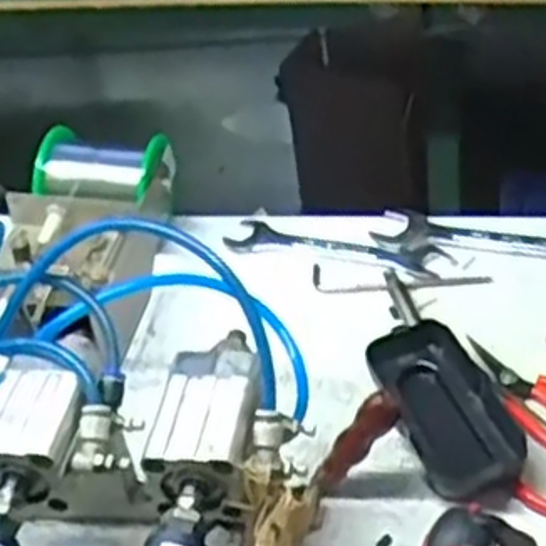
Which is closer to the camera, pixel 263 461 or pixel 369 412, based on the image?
pixel 263 461

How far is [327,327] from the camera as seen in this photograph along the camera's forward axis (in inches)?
24.44

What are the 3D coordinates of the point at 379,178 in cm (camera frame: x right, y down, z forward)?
(19.2, -17.0, 180.4)

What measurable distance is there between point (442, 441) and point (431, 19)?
12.17 inches

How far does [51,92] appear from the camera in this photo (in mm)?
2166

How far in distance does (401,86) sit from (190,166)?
57.5 cm

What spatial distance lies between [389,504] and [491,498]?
0.052m

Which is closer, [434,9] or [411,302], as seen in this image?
[411,302]

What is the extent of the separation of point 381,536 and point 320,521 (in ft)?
0.104

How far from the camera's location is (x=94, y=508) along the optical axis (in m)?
0.536

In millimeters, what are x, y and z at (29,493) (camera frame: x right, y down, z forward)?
(-101, 92, 448)

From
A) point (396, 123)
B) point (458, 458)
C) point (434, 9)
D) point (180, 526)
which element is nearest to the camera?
point (180, 526)

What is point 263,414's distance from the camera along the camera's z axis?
0.433 meters

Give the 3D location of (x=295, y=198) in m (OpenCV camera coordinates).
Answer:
(0.043, -0.141, 1.900)

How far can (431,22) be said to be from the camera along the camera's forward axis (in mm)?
703

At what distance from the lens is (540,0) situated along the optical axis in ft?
2.064

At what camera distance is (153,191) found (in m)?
0.662

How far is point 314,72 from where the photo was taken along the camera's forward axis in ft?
5.797

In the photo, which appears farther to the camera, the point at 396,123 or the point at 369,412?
the point at 396,123

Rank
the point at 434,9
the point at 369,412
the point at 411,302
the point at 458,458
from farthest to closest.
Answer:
the point at 434,9 → the point at 411,302 → the point at 458,458 → the point at 369,412

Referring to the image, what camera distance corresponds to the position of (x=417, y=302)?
62.2 centimetres

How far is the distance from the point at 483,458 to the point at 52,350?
0.734ft

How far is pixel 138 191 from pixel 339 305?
0.144 meters
